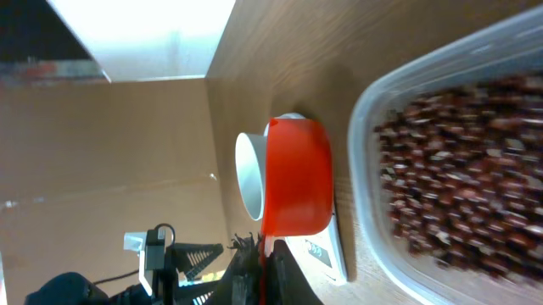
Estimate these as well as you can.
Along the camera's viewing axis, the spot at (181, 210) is 113 centimetres out.
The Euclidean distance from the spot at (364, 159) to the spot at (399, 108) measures 4 centimetres.
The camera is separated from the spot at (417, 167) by 15 centimetres.
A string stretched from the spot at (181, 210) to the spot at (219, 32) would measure 71 centimetres.
